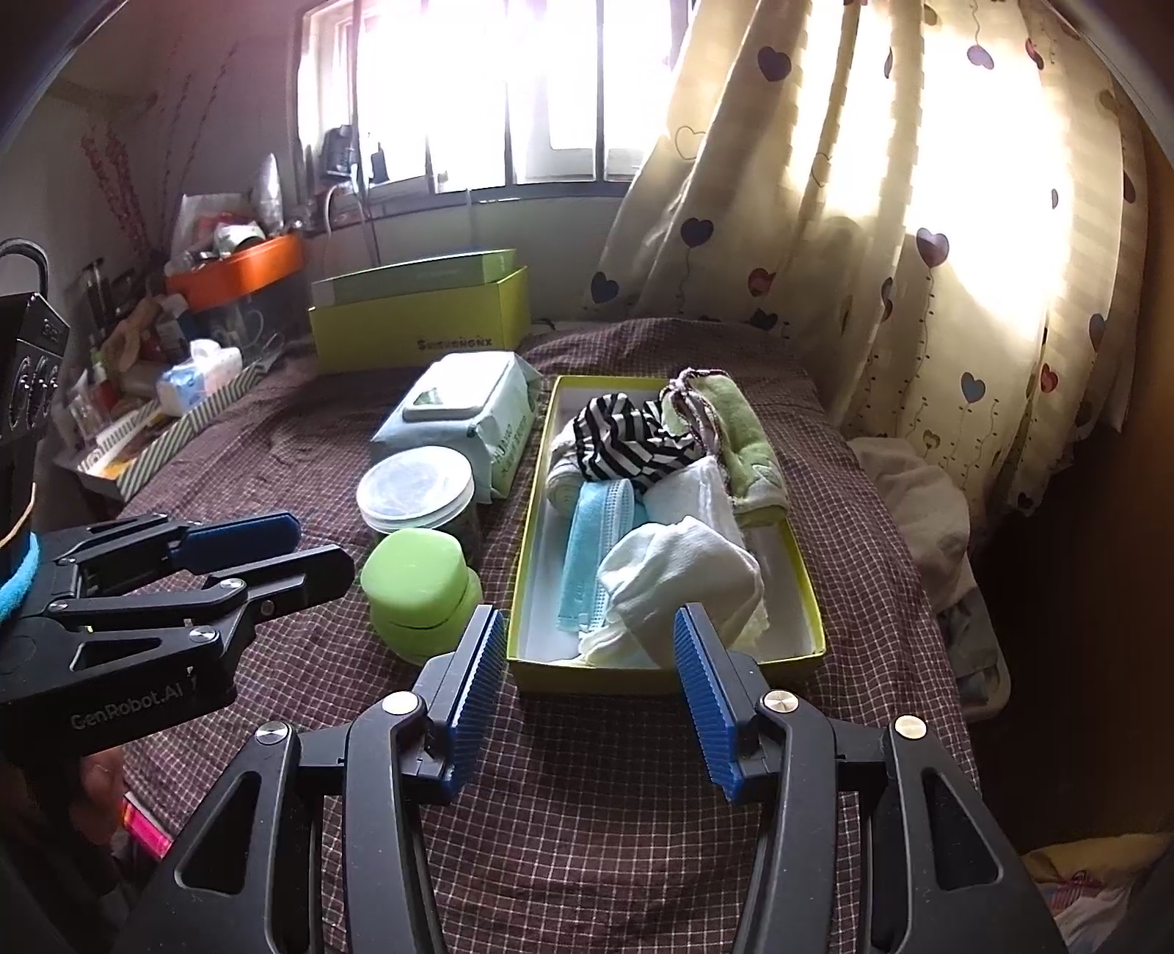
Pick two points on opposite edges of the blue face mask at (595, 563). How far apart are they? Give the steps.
Actual size ≈ 8.3 cm
Edges: (577, 632), (619, 480)
Size in pixels = sqrt((619 - 577)^2 + (632 - 480)^2) = 158 px
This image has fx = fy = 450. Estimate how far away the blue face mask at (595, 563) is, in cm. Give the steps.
Depth = focal length * actual size / size in pixels = 450 * 8.3 / 158 = 23.6 cm
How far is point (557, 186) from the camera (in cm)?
56.8
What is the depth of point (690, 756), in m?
0.182
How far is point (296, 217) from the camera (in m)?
0.589
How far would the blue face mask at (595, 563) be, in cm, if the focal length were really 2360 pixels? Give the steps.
Depth = focal length * actual size / size in pixels = 2360 * 8.3 / 158 = 124.0 cm
